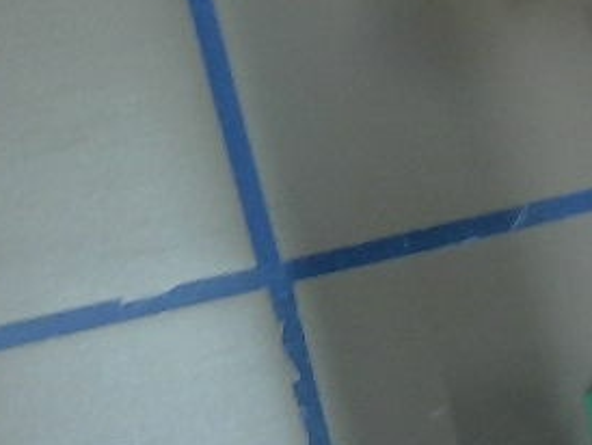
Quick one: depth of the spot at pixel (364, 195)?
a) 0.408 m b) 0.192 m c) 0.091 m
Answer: a
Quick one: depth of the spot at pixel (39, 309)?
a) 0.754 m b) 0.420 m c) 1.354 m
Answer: b
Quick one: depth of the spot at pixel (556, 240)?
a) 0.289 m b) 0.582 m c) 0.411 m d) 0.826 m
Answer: c
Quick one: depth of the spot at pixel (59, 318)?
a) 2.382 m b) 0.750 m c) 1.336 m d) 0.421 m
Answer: d
